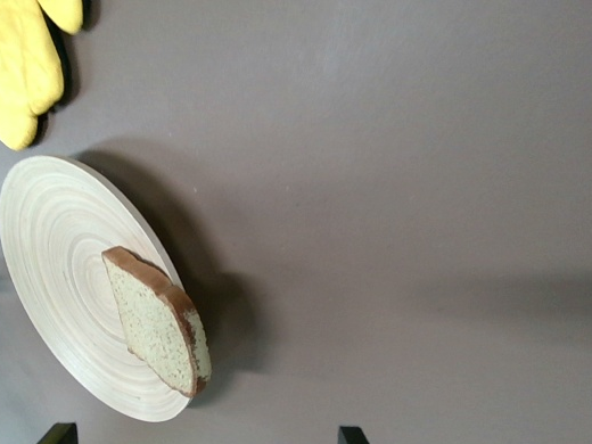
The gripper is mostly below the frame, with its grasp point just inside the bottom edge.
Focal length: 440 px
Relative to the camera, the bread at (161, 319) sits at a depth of 13.7 inches.
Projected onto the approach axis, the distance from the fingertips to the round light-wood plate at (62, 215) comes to 11.8 inches.
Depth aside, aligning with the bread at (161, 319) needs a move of 2.0 inches to the left and 0.1 inches up.
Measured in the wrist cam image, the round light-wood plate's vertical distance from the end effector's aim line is 3.4 inches up.
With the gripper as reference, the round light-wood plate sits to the left.
